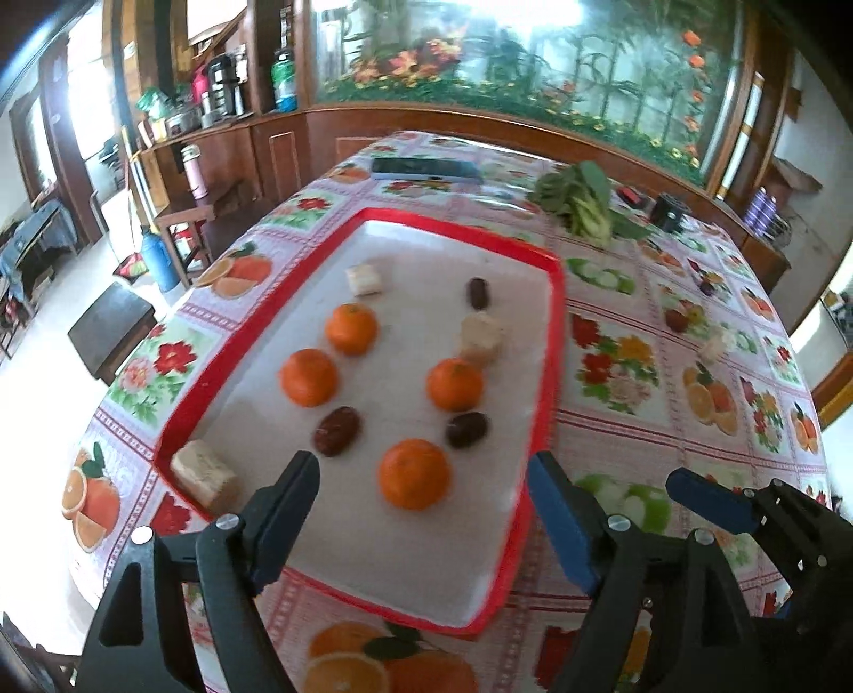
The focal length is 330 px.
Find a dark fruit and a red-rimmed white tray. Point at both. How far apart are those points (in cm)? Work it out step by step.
Dark fruit: at (466, 429), depth ≈ 18.0 cm
Red-rimmed white tray: at (436, 569), depth ≈ 14.6 cm
Difference across the image ≈ 7.1 cm
Depth difference = 18.0 − 14.6 = 3.4 cm
Total distance = √(difference across the image² + depth difference²) = √(7.1² + 3.4²) = 7.9 cm
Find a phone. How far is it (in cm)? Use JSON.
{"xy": [386, 167], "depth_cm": 41.2}
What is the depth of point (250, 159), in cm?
104.0
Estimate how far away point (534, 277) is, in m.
0.284
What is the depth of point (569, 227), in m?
0.361
